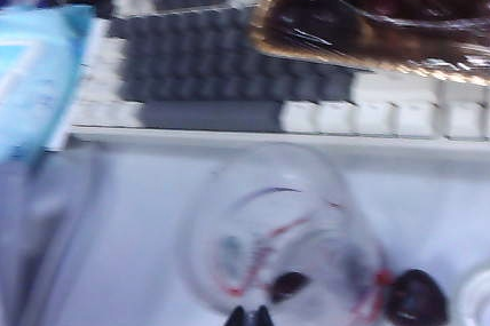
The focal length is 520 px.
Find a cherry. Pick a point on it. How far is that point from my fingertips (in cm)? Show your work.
Where the fingertips would meet: pixel (249, 310), depth ≈ 9.6 cm
Cherry: pixel (417, 300), depth ≈ 24.8 cm
Forward = object depth - fingertip depth = 24.8 - 9.6 = 15.2 cm
Right of the fingertips ≈ 6.5 cm
Down from the fingertips ≈ 5.4 cm
Straight-line distance = sqrt(forward^2 + right^2 + down^2) = sqrt(15.2^2 + 6.5^2 + 5.4^2) = 17.4 cm
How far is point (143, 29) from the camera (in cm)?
42.0
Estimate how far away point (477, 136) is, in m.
0.272
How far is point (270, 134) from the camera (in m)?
0.330
